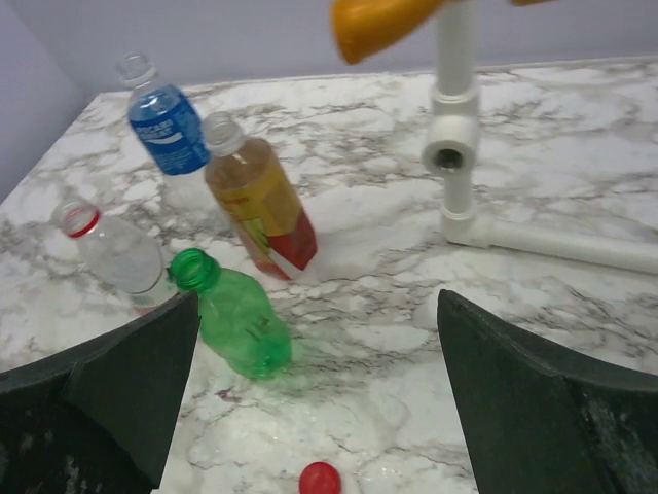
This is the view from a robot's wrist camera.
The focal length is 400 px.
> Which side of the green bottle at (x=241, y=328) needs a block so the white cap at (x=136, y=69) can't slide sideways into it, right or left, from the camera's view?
left
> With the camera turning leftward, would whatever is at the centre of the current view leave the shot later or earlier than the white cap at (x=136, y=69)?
earlier
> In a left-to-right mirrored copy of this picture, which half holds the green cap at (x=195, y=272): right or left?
right
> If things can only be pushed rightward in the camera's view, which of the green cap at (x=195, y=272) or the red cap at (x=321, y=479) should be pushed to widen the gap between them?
the red cap
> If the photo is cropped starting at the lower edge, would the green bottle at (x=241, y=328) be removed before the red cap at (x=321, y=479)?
no
